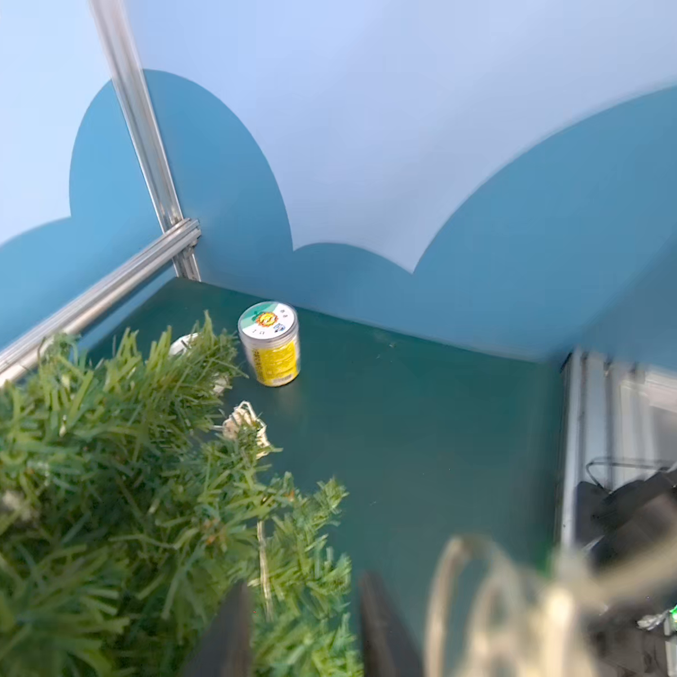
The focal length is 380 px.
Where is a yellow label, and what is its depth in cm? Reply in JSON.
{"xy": [274, 360], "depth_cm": 52.4}
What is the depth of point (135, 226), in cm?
66.7
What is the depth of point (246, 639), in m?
0.08
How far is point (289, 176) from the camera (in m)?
0.57
